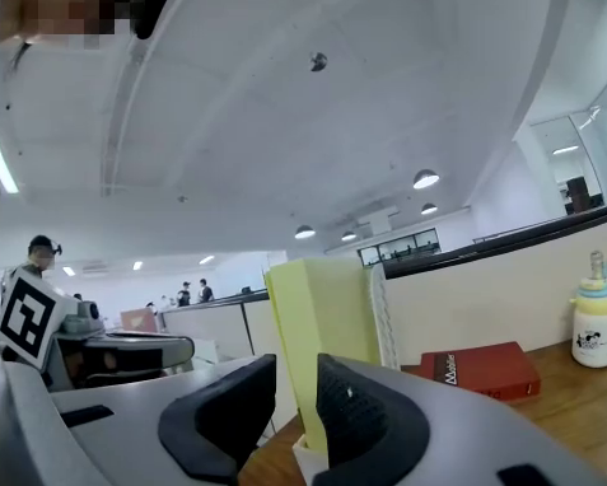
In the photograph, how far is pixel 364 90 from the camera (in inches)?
98.07

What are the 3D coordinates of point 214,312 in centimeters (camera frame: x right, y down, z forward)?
(-55.1, 42.2, 105.9)

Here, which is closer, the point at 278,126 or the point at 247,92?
the point at 247,92

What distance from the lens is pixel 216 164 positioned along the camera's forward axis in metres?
3.26

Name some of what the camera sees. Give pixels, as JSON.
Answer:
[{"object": "folder", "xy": [325, 322]}]

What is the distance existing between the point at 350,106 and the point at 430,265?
326.5 cm

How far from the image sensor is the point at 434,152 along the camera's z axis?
385.3 centimetres

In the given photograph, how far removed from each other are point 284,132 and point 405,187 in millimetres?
3918

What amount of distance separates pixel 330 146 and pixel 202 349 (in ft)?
12.56

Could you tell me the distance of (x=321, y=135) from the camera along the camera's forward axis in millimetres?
3293

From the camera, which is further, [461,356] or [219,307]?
[219,307]

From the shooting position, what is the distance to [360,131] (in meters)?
3.30

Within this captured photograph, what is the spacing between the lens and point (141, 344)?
12.2cm

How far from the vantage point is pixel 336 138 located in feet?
11.16

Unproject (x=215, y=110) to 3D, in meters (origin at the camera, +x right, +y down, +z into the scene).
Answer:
(-1.206, -1.908, 2.299)

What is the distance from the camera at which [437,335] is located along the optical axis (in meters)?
0.41

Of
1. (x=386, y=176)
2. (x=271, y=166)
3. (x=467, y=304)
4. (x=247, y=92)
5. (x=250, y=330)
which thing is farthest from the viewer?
(x=386, y=176)

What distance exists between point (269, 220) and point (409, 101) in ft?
13.84
